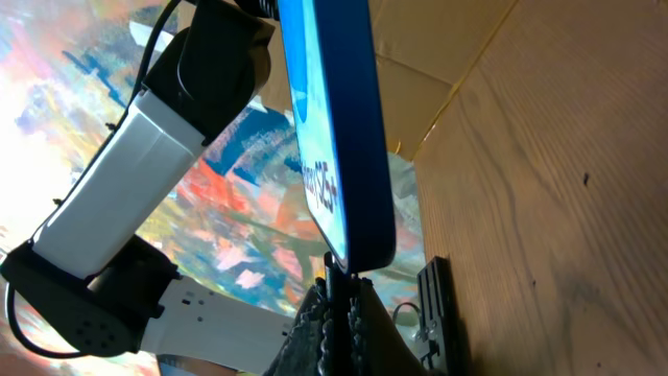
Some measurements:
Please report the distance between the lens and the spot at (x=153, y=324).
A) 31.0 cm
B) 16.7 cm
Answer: A
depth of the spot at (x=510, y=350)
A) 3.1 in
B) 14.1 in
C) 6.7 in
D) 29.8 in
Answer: B
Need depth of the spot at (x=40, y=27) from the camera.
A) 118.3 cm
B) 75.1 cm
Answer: B
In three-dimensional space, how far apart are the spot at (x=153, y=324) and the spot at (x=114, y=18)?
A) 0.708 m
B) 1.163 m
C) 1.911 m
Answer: A
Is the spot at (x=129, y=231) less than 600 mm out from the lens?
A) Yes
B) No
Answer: A
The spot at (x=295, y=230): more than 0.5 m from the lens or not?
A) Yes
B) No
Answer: A
